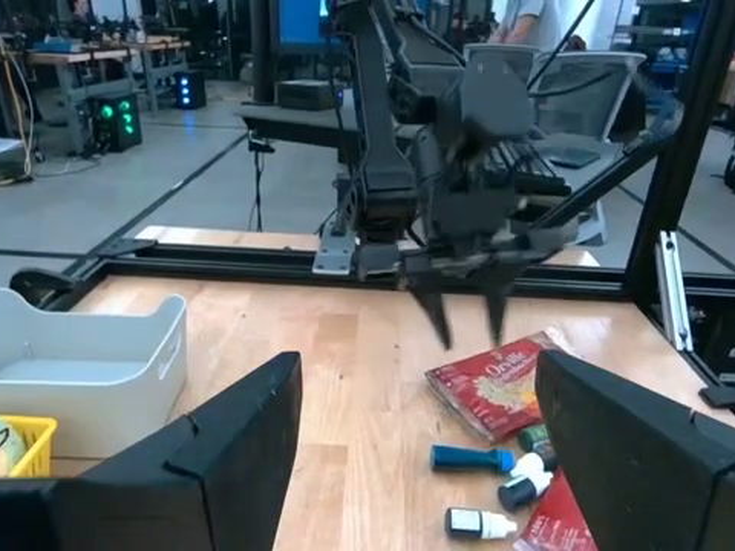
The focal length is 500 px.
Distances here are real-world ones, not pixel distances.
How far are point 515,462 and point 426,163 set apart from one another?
0.259 meters

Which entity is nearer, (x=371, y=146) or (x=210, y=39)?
(x=371, y=146)

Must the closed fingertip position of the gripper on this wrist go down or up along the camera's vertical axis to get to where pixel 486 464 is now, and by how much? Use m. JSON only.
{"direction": "down", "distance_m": 0.131}

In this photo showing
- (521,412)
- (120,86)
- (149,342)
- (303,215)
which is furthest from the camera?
(120,86)

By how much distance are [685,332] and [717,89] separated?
0.922 feet

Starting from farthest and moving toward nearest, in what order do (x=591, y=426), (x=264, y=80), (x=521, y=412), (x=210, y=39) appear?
1. (x=210, y=39)
2. (x=264, y=80)
3. (x=521, y=412)
4. (x=591, y=426)

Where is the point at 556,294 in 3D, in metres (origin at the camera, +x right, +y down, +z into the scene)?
(0.256, 0.026, 0.669)

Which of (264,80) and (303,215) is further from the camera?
(303,215)

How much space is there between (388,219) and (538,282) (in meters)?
0.234

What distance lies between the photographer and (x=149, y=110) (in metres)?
5.387

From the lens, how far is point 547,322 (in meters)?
0.615

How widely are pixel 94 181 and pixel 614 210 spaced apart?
354.0cm

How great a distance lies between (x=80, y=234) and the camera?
271.8 cm

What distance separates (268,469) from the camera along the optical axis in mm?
83

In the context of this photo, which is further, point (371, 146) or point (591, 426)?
point (371, 146)

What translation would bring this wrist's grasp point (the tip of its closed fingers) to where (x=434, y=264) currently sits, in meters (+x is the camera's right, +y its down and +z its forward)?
(0.047, -0.030, 0.322)

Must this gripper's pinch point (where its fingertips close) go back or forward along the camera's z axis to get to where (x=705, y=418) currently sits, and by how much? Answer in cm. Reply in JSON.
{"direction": "back", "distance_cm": 3.9}

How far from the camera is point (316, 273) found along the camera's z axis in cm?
67.0

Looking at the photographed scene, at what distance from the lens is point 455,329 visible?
1.938ft

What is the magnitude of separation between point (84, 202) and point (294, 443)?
11.773 feet

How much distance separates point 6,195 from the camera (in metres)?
3.216

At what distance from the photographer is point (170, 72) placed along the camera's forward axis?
16.956 ft

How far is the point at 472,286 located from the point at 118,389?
0.457m

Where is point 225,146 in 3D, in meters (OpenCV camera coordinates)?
(-1.294, -1.181, 4.547)

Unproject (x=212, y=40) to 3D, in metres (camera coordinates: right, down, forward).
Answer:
(-1.656, -2.504, 5.293)

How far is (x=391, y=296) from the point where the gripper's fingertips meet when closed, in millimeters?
548

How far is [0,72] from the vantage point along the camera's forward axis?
3.519m
